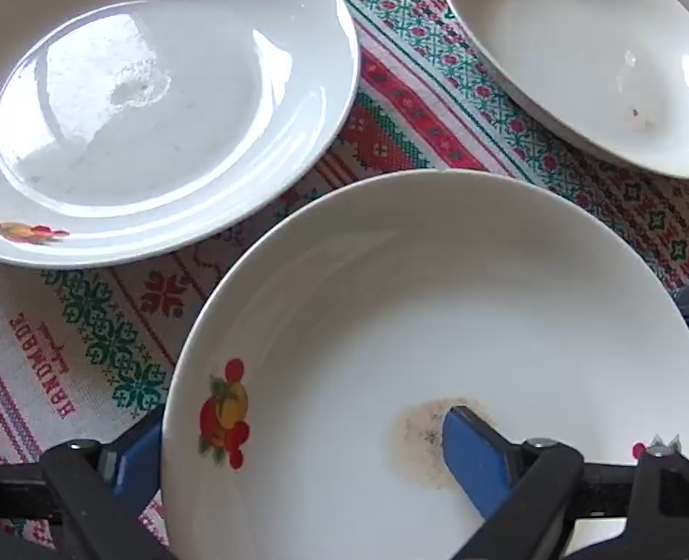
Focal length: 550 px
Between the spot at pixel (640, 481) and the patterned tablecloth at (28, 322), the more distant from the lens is the patterned tablecloth at (28, 322).
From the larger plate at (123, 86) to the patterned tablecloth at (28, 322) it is 4 in.
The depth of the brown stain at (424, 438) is 6 in.
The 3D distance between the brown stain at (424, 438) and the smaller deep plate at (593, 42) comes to 9 in.
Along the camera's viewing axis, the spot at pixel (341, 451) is 6 in out.
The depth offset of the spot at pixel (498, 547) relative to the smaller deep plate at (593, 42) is -8 in.
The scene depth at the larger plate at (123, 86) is 8 in.
